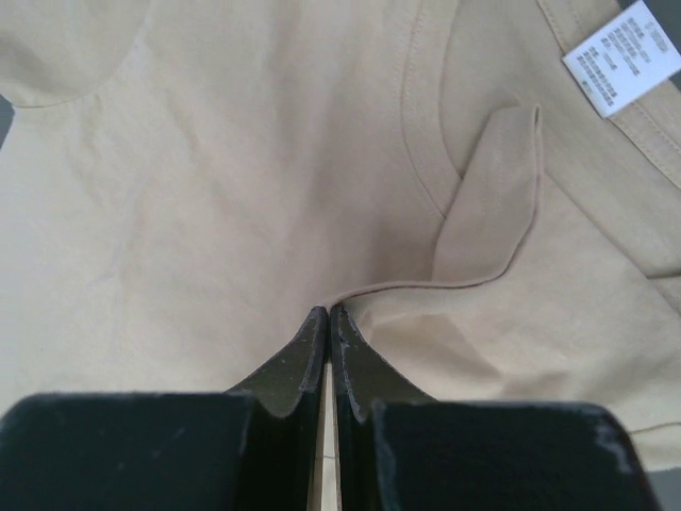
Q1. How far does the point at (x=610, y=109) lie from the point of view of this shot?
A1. Close to 0.171 m.

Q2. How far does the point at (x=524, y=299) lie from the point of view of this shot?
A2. Close to 0.204 m.

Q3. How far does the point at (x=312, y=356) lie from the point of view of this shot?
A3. Close to 0.098 m.

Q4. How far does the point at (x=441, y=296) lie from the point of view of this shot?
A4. Close to 0.195 m.

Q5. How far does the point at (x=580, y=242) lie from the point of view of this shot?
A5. Close to 0.191 m.

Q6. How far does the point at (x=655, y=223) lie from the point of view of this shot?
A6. Close to 0.181 m.

